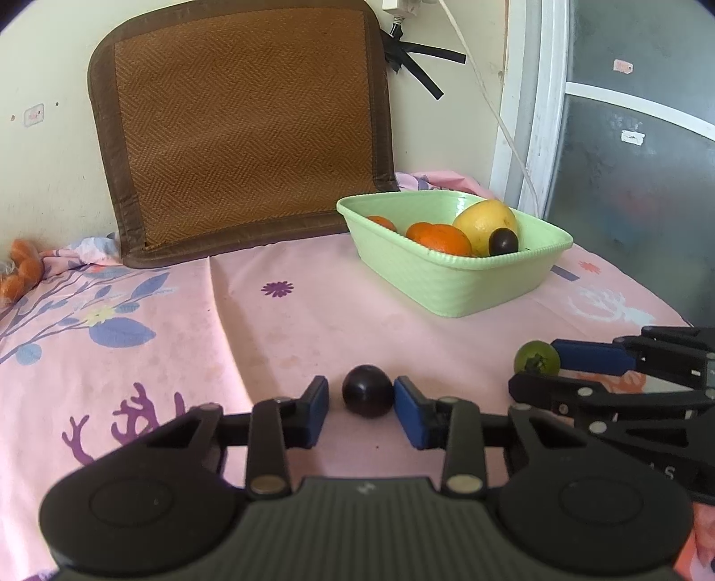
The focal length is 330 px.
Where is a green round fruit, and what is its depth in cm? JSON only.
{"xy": [537, 355], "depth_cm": 16.4}
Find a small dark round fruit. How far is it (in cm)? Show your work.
Pixel: (368, 392)
Edges: (368, 364), (368, 418)
Apparent size = 418 - 364 = 54 px
Real size ≈ 2.5 cm
Distance from the camera = focal length × real size / apparent size = 330 × 2.5 / 54 = 15.3 cm
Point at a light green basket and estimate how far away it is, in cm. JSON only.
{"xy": [447, 285], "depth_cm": 20.7}
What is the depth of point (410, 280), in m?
0.234
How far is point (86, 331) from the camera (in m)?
0.193
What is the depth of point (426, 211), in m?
0.350
